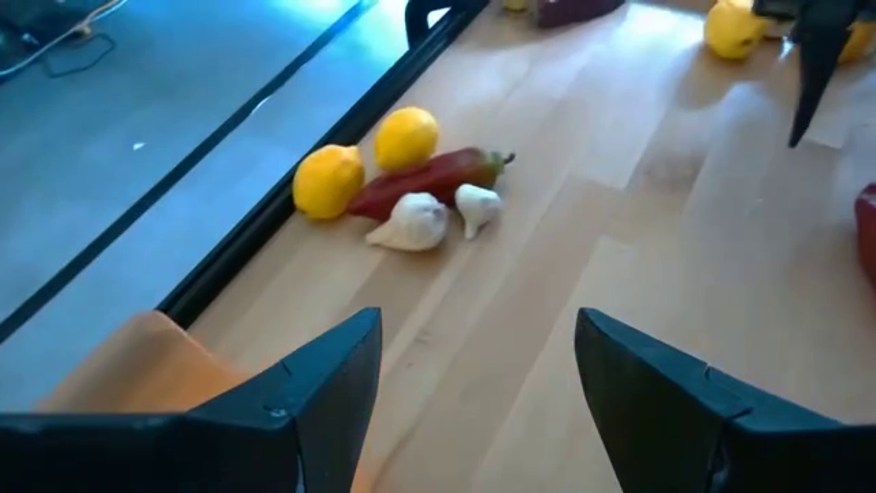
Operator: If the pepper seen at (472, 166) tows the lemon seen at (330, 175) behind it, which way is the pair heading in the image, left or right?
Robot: right
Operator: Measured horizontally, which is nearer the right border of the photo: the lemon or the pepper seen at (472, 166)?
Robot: the pepper
